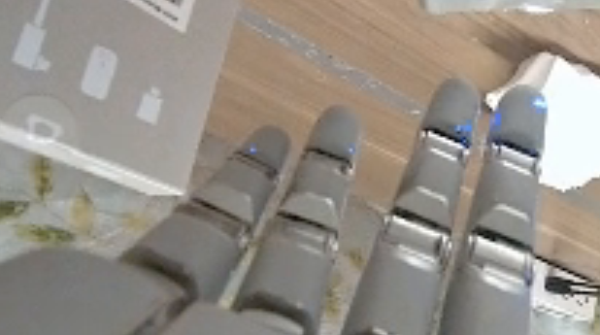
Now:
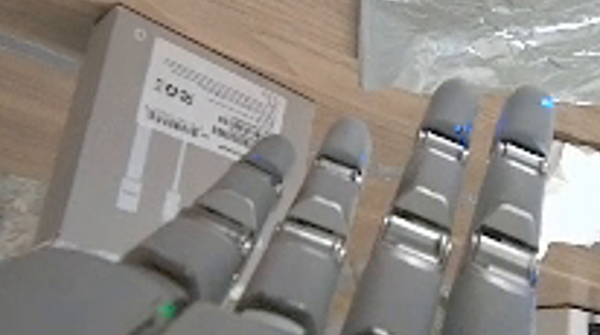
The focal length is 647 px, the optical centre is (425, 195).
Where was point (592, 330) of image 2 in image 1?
[550, 284]
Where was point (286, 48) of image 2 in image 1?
out of view
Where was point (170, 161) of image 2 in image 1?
out of view
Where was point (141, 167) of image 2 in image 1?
out of view
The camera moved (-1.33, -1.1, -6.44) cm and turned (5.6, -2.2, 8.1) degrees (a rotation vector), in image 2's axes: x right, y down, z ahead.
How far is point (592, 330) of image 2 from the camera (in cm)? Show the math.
In image 1: (550, 284)
Lens distortion: small, but non-square pixels can throw off triangulation
Depth by eye ≈ 82.1 cm
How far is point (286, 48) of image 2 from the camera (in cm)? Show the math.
In image 1: out of view, so can't triangulate
Depth by eye ≈ 30.4 cm
